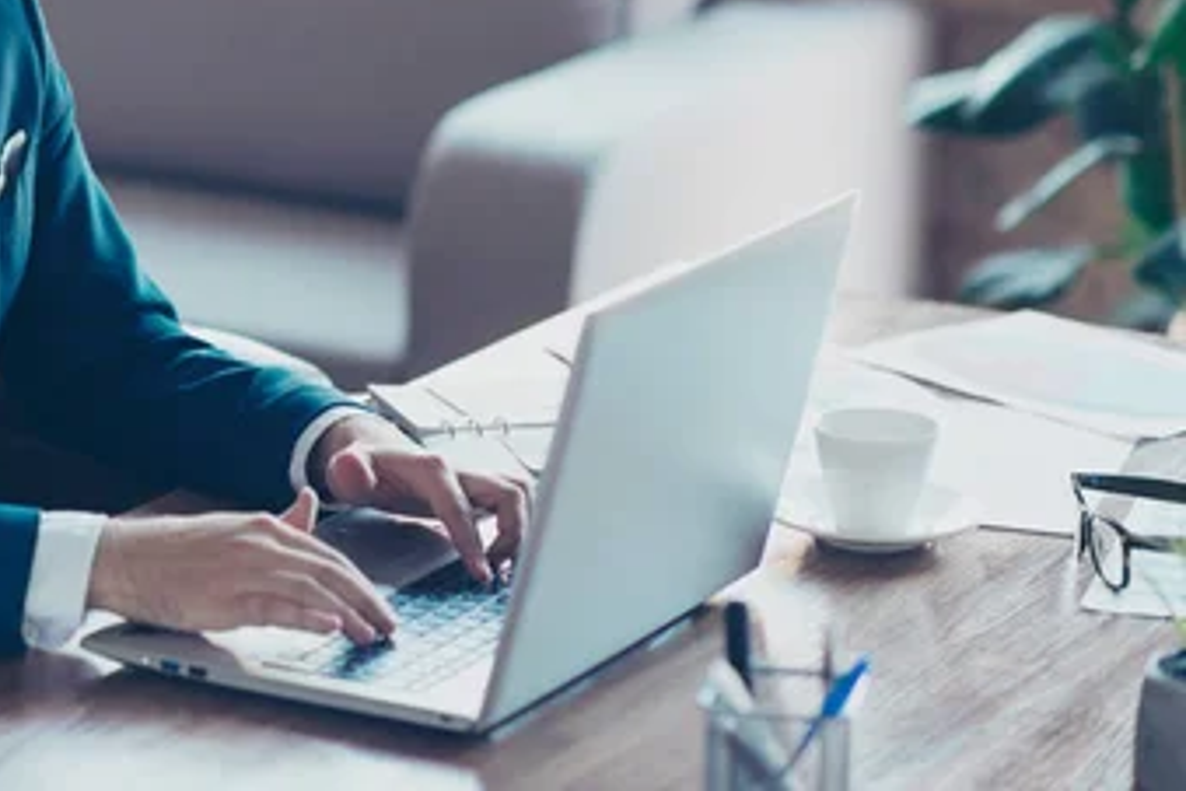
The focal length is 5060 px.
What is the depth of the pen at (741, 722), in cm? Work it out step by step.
Opposite edges: (723, 659), (723, 790)
Real size across the line of sight ≈ 5.6 cm
Size in pixels = 790 − 659 = 131 px
Distance from the camera = focal length × real size / size in pixels = 5060 × 5.6 / 131 = 216.3 cm
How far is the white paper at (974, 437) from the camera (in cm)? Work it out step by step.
Opposite edges: (818, 373), (1119, 470)
Real size across the line of sight ≈ 17.3 cm
Size in pixels = √((1119 − 818)² + (470 − 373)²) = 316 px
Distance from the camera = focal length × real size / size in pixels = 5060 × 17.3 / 316 = 277.0 cm
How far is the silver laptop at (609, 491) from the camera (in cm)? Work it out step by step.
Opposite edges: (131, 665), (852, 200)
Real size across the line of sight ≈ 40.9 cm
Size in pixels = √((852 − 131)² + (665 − 200)²) = 858 px
Distance from the camera = focal length × real size / size in pixels = 5060 × 40.9 / 858 = 241.2 cm
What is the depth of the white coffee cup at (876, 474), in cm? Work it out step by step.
Opposite edges: (876, 406), (876, 542)
Real size across the line of sight ≈ 7.0 cm
Size in pixels = 542 − 406 = 136 px
Distance from the camera = focal length × real size / size in pixels = 5060 × 7.0 / 136 = 260.4 cm
